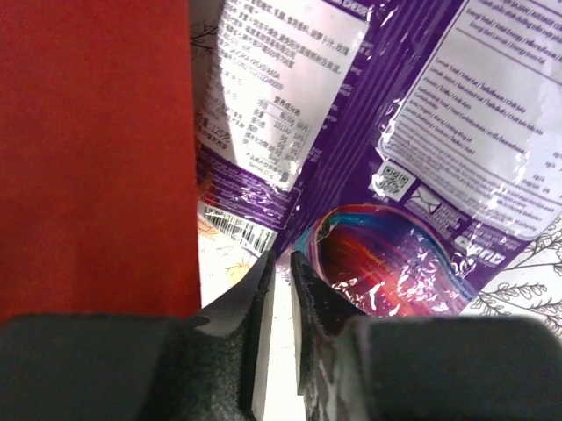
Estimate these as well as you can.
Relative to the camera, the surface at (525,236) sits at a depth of 12 cm.
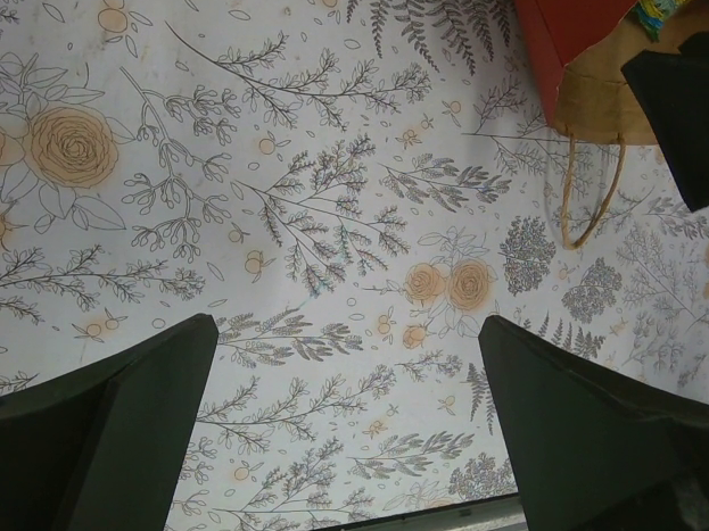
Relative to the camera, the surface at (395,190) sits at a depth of 29 cm.
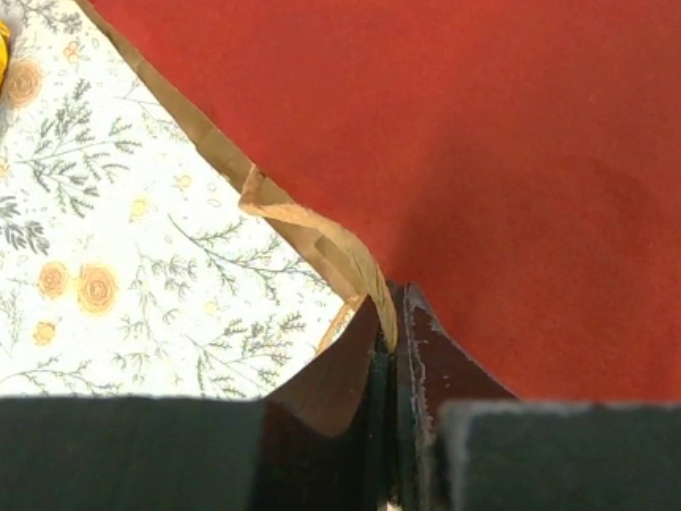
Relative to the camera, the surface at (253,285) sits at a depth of 41 cm.
